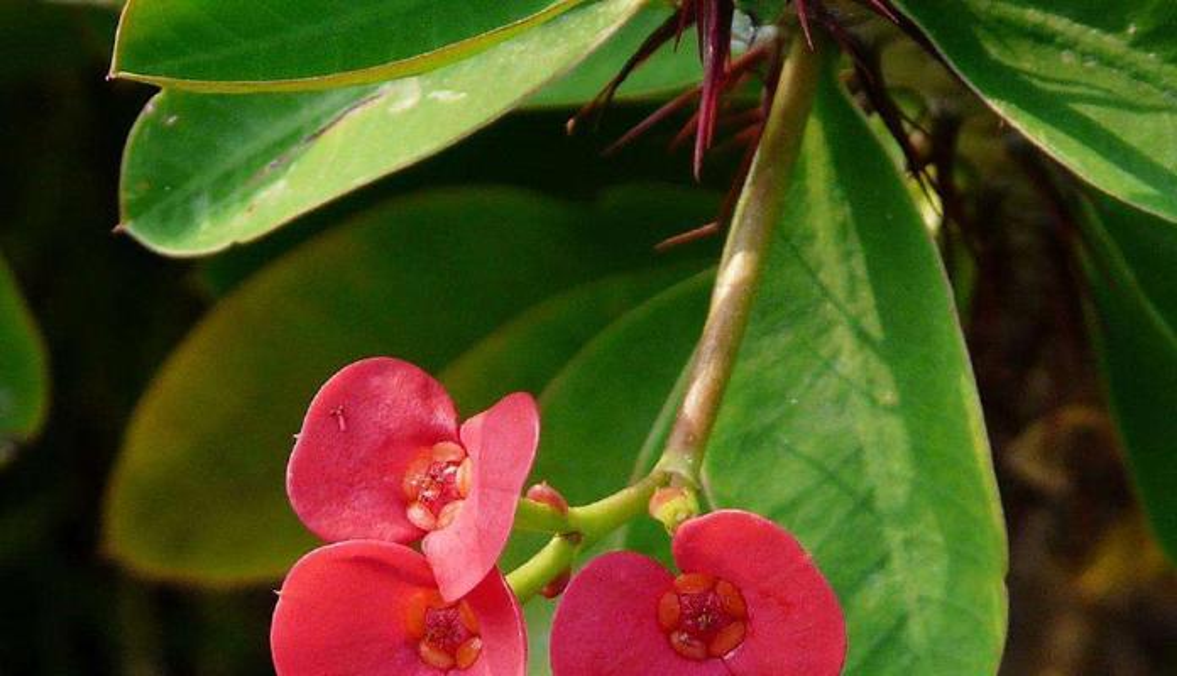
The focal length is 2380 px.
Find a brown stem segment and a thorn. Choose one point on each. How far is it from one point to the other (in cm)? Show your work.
Brown stem segment: at (741, 262), depth: about 17.3 cm
Thorn: at (626, 71), depth: about 18.8 cm
Gap in the image plane: about 1.8 cm
Depth gap = 18.8 - 17.3 = 1.5 cm
Total distance = sqrt(gap in the image plane^2 + depth gap^2) = sqrt(1.8^2 + 1.5^2) = 2.3 cm
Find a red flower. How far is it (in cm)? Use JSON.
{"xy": [411, 467], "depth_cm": 15.7}
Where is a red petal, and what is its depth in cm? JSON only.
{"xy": [487, 494], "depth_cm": 14.7}
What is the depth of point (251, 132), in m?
0.202
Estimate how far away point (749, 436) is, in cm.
18.4
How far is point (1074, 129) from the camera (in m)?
0.179
